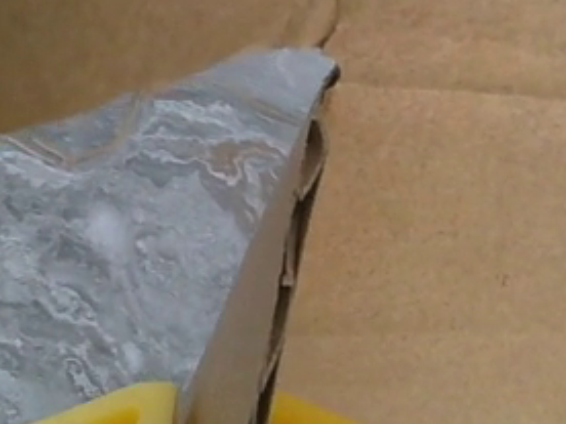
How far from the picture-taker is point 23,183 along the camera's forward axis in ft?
0.926

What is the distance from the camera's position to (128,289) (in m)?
0.279

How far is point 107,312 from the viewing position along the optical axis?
0.890 feet

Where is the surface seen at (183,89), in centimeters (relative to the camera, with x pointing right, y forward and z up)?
(-4.2, 33.5, 5.2)

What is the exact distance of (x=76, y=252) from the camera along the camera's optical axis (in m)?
0.277

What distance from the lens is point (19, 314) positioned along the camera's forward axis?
258 mm

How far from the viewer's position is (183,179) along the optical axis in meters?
0.311

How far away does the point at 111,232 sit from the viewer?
287 millimetres

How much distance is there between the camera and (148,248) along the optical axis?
0.290m

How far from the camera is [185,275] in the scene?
0.953 ft
